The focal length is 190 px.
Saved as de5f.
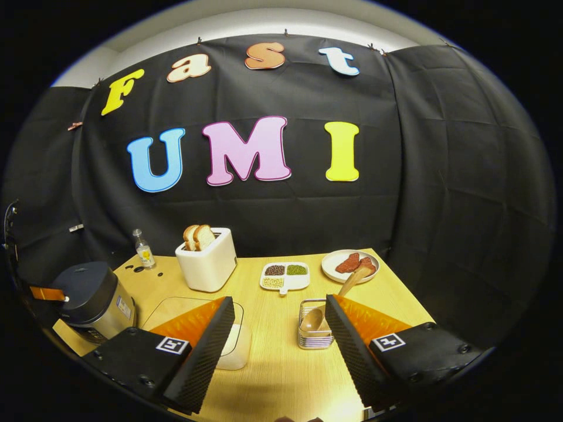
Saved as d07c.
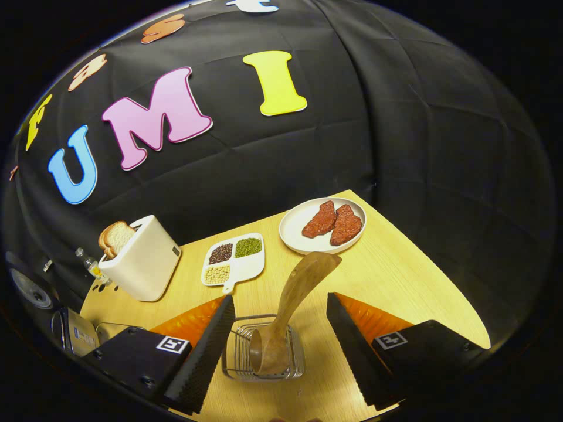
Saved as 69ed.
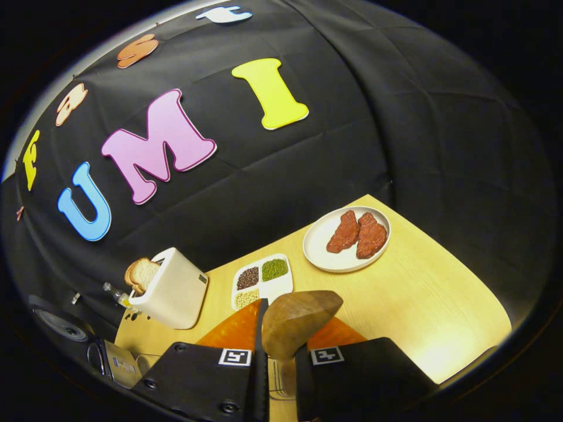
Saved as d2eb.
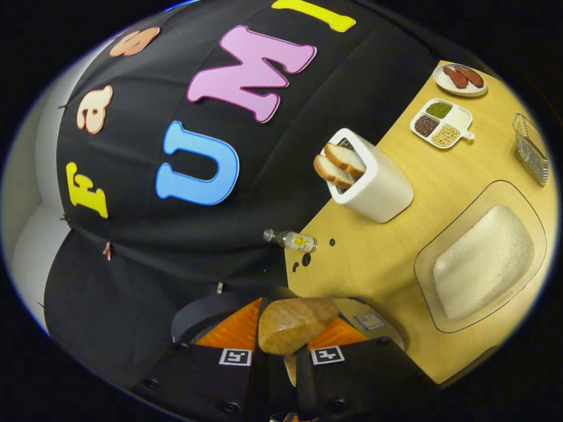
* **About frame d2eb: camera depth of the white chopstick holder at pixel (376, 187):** 30.7 cm
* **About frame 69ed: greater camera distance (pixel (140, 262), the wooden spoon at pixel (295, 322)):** Pixel (140, 262)
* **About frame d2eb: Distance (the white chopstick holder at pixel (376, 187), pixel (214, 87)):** 53.1 cm
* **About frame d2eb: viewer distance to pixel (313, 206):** 71.6 cm
